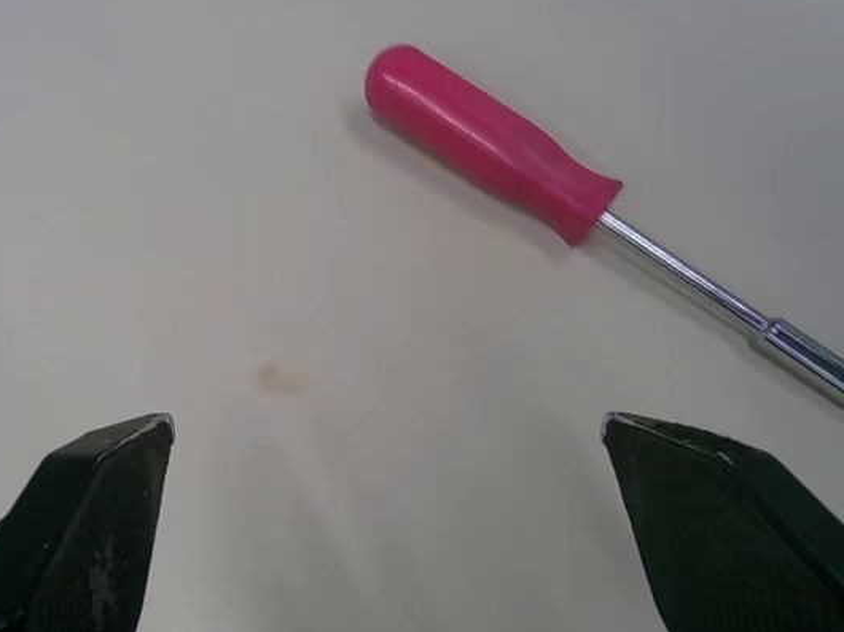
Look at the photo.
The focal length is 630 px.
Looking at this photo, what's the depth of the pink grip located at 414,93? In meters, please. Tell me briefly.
Close to 0.192 m.

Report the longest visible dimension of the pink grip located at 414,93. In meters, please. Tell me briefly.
I'd guess 0.084 m.

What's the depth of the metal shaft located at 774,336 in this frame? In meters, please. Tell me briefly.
The metal shaft located at 774,336 sits about 0.178 m away.

